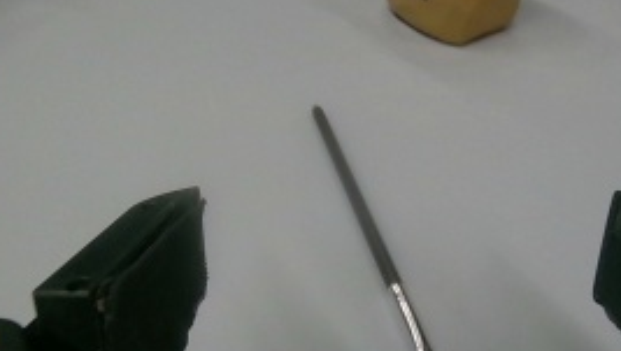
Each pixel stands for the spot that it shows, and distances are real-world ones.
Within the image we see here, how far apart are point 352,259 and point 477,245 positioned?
49 mm

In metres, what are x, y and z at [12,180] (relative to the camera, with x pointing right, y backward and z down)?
(-0.133, -0.237, 0.002)

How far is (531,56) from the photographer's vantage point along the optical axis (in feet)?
0.95

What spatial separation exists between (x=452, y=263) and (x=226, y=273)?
8.4cm

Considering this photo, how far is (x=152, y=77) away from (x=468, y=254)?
0.20 m

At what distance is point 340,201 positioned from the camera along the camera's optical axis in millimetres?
214

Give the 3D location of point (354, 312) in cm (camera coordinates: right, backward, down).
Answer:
(1.6, -17.4, 4.8)

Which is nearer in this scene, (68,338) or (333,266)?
(68,338)

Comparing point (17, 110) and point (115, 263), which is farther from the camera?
point (17, 110)

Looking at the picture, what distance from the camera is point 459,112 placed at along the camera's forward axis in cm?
25.4

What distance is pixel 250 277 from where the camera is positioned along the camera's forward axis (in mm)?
188

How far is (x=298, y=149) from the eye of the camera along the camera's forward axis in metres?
0.24

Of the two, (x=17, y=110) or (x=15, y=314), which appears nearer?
(x=15, y=314)

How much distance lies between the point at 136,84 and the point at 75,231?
4.23 inches

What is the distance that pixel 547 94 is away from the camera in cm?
26.1

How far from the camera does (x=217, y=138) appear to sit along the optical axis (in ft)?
0.82

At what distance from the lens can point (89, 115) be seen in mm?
271
